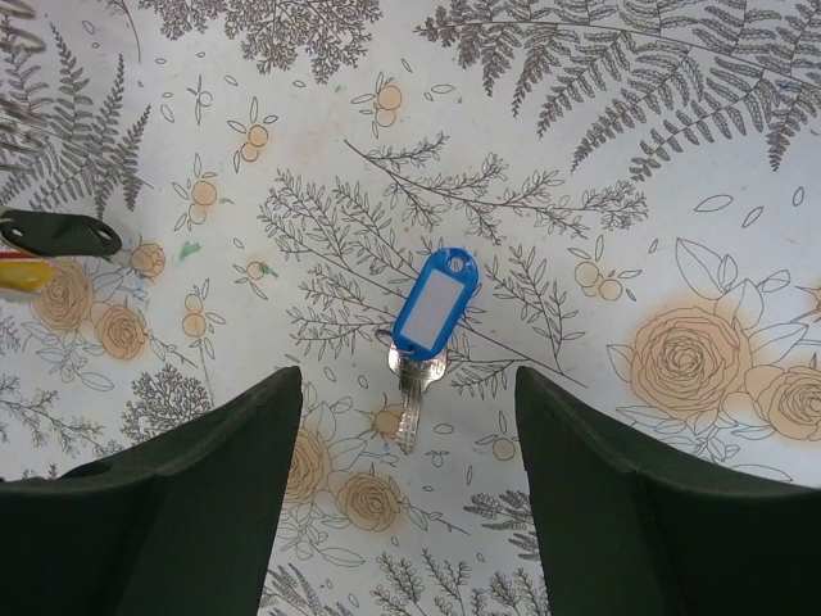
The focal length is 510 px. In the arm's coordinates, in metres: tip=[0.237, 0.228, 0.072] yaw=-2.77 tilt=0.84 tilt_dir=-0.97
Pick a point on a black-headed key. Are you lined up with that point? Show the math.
Black-headed key: pixel (58, 234)
Going straight down, the gripper lands at: (444, 352)
Gap right in the image ~ -0.152 m
Gap up in the image ~ 0.048 m
Image right, in the arm's axes = (cos(yaw), sin(yaw)) = (cos(-2.77), sin(-2.77)) = (-0.932, -0.363)
Image up, in the arm's axes = (-sin(yaw), cos(yaw)) = (0.363, -0.932)
Move = gap right * image right + gap up * image up = -0.152 * (-0.932, -0.363) + 0.048 * (0.363, -0.932) = (0.159, 0.010) m
New position = tip + move = (0.237, 0.228) + (0.159, 0.010) = (0.396, 0.238) m
Distance to move = sqrt(0.159**2 + 0.010**2) = 0.159 m
Lined up (within 0.02 m)? 0.159 >= 0.02, so no
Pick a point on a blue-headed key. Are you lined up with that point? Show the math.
Blue-headed key: pixel (435, 307)
Going straight down, the gripper lands at: (444, 352)
Gap right in the image ~ -0.004 m
Gap up in the image ~ 0.019 m
Image right, in the arm's axes = (cos(yaw), sin(yaw)) = (cos(-2.77), sin(-2.77)) = (-0.932, -0.363)
Image up, in the arm's axes = (-sin(yaw), cos(yaw)) = (0.363, -0.932)
Move = gap right * image right + gap up * image up = -0.004 * (-0.932, -0.363) + 0.019 * (0.363, -0.932) = (0.011, -0.016) m
New position = tip + move = (0.237, 0.228) + (0.011, -0.016) = (0.248, 0.212) m
Distance to move = sqrt(0.011**2 + (-0.016)**2) = 0.019 m
Lined up (within 0.02 m)? 0.019 < 0.02, so yes
